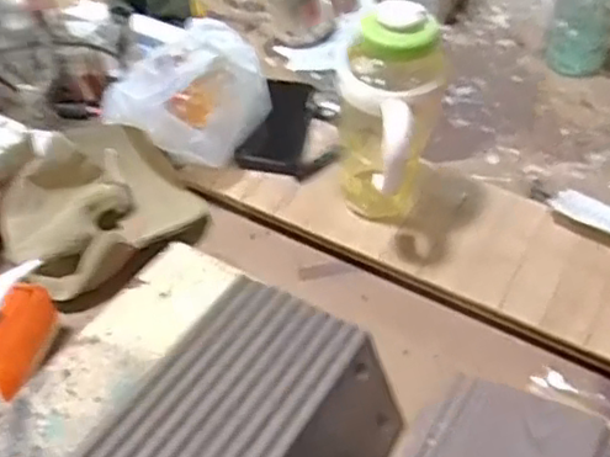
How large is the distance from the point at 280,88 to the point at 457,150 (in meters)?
0.26

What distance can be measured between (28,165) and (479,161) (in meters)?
0.57

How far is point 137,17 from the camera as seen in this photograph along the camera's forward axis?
1102 millimetres

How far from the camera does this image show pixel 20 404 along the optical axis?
61.7 centimetres

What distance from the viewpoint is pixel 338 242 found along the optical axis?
85.9cm

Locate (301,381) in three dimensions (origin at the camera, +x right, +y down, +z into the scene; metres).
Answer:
(-0.003, 0.128, 0.624)

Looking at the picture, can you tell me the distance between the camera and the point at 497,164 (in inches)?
39.67

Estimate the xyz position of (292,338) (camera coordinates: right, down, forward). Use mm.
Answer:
(-11, 96, 652)

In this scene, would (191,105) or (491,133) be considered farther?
(491,133)

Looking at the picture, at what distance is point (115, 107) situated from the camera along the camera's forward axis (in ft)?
3.02

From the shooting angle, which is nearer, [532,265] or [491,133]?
[532,265]

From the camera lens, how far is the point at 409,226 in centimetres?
86.8

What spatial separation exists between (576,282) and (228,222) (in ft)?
1.29

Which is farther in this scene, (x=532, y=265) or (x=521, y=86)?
(x=521, y=86)

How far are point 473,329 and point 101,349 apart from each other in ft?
1.28

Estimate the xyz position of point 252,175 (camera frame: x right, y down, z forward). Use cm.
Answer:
(-6.5, -6.3, 91.7)

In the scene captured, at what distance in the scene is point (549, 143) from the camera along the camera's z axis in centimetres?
106.1

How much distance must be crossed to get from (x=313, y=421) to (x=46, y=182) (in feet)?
1.41

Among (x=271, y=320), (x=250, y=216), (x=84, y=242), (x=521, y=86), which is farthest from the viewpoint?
(x=521, y=86)

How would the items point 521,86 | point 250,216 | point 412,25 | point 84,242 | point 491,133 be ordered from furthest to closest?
point 521,86
point 491,133
point 250,216
point 84,242
point 412,25

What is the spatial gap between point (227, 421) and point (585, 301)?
42.1 cm

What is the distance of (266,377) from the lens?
0.62 metres

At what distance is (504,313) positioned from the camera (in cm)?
78.1
